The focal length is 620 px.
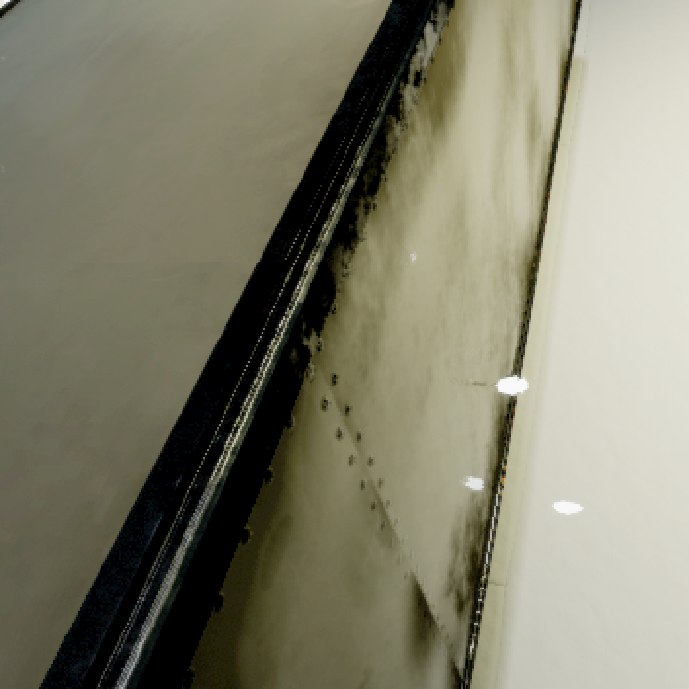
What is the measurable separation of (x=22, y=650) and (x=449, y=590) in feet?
7.28

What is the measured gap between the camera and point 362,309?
5.16 ft

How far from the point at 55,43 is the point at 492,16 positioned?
1960 mm

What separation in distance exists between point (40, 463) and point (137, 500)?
253 mm

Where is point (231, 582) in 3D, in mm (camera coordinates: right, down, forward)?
(-199, 409, 1055)

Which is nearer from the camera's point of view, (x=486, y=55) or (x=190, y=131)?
(x=190, y=131)

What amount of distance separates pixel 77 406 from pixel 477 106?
2219 millimetres

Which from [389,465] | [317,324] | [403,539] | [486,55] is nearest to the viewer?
[317,324]

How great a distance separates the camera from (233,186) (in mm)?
1418

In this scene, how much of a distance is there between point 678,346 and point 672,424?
74cm

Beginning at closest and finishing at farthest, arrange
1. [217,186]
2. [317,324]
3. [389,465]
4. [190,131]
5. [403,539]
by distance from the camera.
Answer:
[317,324] → [217,186] → [190,131] → [389,465] → [403,539]

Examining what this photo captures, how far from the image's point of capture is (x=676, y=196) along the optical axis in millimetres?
6384

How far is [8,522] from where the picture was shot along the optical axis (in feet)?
3.07

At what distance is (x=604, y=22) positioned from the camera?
8836 mm

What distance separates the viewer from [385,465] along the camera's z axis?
5.97 feet

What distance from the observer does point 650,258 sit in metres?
5.95

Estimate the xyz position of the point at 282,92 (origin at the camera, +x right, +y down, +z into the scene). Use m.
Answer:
(-0.18, -0.67, 1.66)

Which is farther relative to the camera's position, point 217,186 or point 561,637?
point 561,637

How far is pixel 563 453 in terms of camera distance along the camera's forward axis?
4.91 m

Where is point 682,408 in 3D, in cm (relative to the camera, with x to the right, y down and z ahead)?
(239, 47, 493)

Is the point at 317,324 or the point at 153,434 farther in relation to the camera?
the point at 317,324

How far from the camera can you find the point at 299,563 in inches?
51.6

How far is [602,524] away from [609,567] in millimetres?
296
